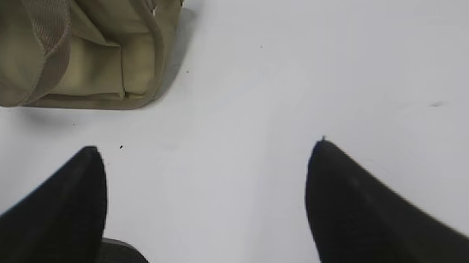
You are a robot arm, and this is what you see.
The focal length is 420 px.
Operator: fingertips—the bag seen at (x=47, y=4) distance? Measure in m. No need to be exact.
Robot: Around 0.24 m
